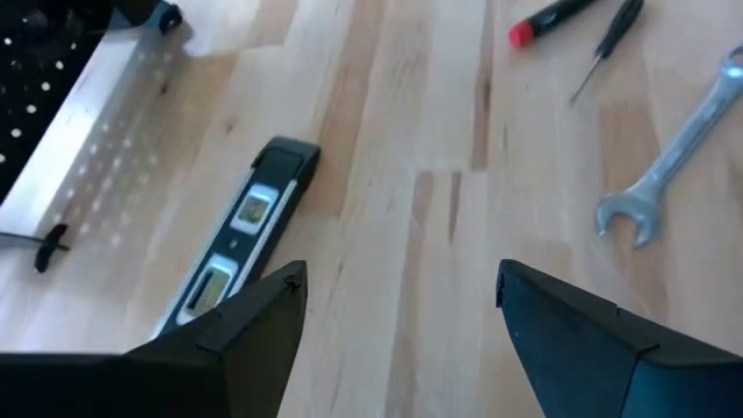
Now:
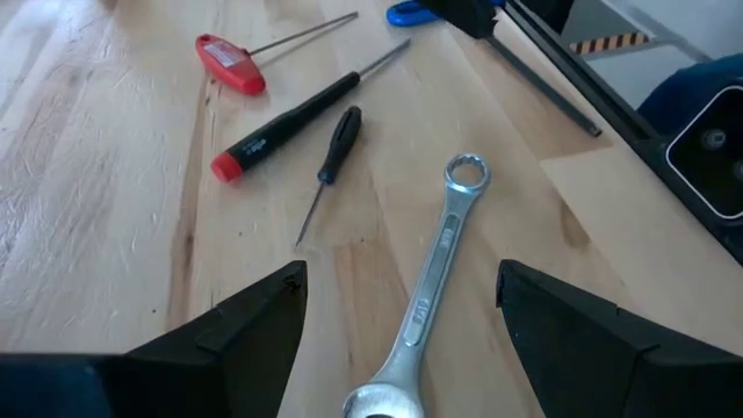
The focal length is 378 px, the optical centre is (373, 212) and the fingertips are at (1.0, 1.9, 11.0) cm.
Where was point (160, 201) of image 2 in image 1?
[465, 56]
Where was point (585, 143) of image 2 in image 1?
out of view
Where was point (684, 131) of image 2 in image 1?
out of view
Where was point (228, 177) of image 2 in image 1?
[522, 41]
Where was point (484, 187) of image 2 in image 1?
out of view
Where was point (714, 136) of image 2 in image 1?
out of view
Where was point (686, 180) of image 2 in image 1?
out of view
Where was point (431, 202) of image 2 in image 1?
[698, 84]
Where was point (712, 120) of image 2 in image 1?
out of view
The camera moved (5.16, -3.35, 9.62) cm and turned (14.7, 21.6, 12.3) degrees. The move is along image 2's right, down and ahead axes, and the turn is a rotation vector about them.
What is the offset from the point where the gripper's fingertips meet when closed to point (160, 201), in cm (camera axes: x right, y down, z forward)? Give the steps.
Same point in image 1: (465, 56)
Lens distortion: small
Corrected for the turn = (465, 56) rotated by (-14.7, -21.6, -12.3) degrees = (297, 162)
Shift in x = 297 - 160 = 137 px
Pixels from centre = 297 - 373 = -76 px
Depth = (focal length * move right - pixels from centre * move ahead) / shift = (378 * 5.16 - (-76) * 9.62) / 137 = (1950.48 - (-731.12)) / 137 = 2681.6 / 137 = 19.6 cm
Right of the camera ~ -11.2 cm
Down from the camera ~ -0.6 cm
From the fingertips = (right, down, depth) - fingertips = (-11.2, -0.6, 19.6) - (1.0, 1.9, 11.0) = (-12.2, -2.5, 8.6) cm
Would the fingertips close on that exact spot? no
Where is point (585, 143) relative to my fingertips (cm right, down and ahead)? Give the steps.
Same point in image 1: out of view, so can't triangulate
Depth by eye ~ 20.5 cm
Right of the camera = (x - centre x) * depth / focal length = (585 - 373) * 20.5 / 378 = 11.5 cm
Down from the camera = (y - centre y) * depth / focal length = (143 - 212) * 20.5 / 378 = -3.7 cm
From the fingertips = (right, down, depth) - fingertips = (11.5, -3.7, 20.5) - (1.0, 1.9, 11.0) = (10.5, -5.6, 9.5) cm
Would the fingertips close on that exact spot? no
